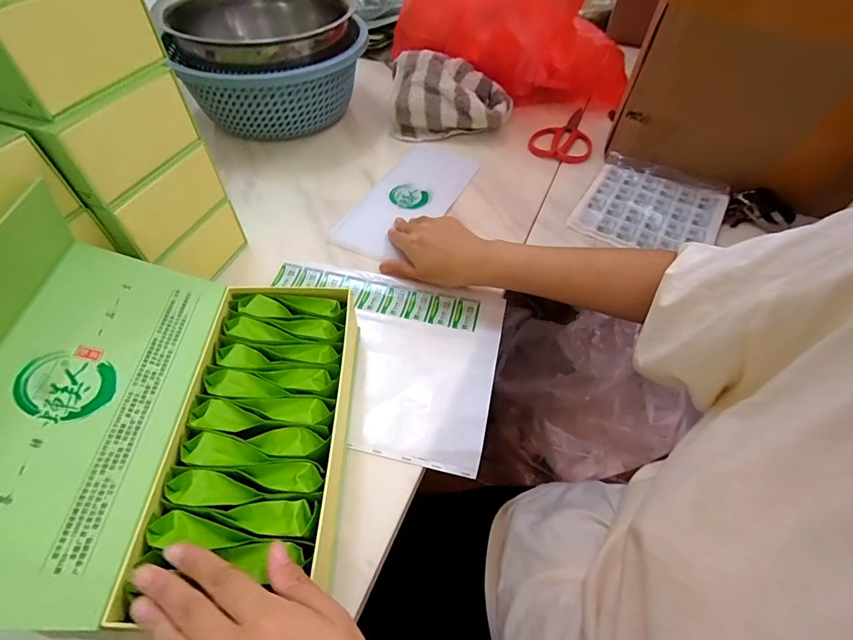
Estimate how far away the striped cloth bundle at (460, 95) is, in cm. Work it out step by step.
Edge pixels: (393, 103), (513, 103)
Actual span ≈ 19.7 cm
Span in the image = 513 - 393 = 120 px
Focal length ≈ 420 px
Distance from the camera = focal length · actual span / span in the image = 420 · 19.7 / 120 = 69.0 cm
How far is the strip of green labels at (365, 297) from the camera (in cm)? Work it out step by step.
Edge pixels: (277, 273), (478, 314)
Actual span ≈ 23.4 cm
Span in the image = √((478 - 277)² + (314 - 273)²) = 205 px
Distance from the camera = focal length · actual span / span in the image = 420 · 23.4 / 205 = 47.9 cm
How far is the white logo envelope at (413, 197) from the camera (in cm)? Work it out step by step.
Edge pixels: (455, 154), (356, 253)
Actual span ≈ 19.8 cm
Span in the image = √((455 - 356)² + (253 - 154)²) = 140 px
Distance from the camera = focal length · actual span / span in the image = 420 · 19.8 / 140 = 59.4 cm
